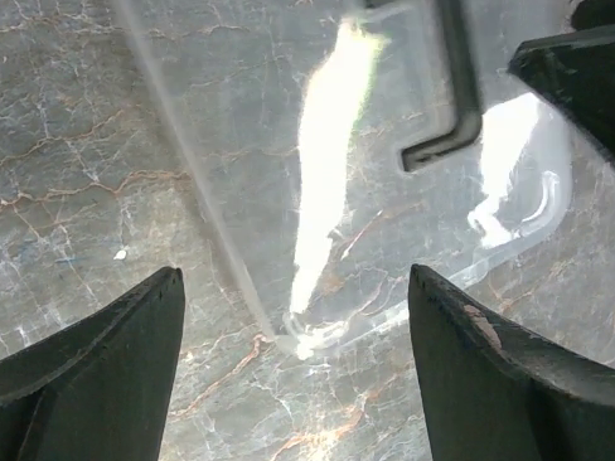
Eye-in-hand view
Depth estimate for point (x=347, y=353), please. Close to 29.4 cm.
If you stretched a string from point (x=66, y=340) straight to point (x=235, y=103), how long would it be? Looks like 15.1 cm.
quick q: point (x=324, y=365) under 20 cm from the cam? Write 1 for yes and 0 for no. 0
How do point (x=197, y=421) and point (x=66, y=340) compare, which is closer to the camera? Point (x=66, y=340), by the look of it.
